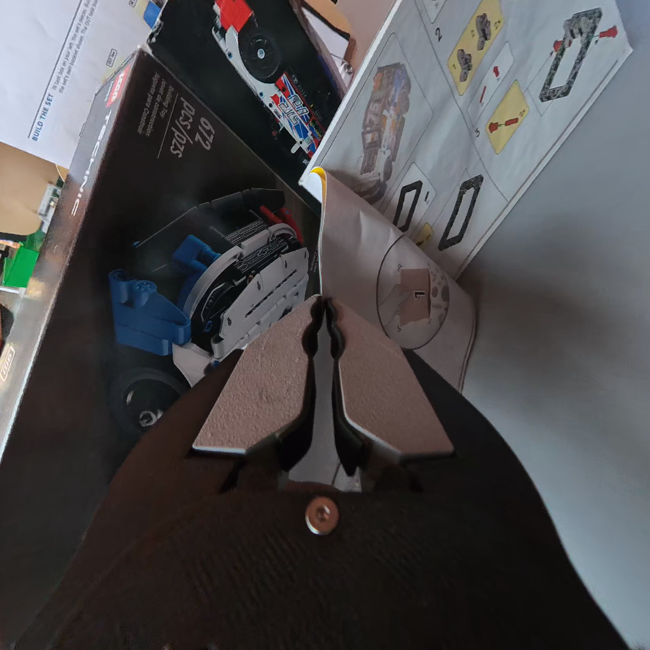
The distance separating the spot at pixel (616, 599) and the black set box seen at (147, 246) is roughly 369 millimeters.
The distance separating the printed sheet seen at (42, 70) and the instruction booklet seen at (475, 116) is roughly 366 millimeters.
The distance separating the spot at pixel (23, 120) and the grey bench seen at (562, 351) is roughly 497 millimeters.
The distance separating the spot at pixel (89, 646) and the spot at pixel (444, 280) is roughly 235 millimeters.
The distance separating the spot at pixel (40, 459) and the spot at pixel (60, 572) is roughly 65 millimeters.
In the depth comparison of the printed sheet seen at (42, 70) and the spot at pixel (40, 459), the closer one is the spot at pixel (40, 459).
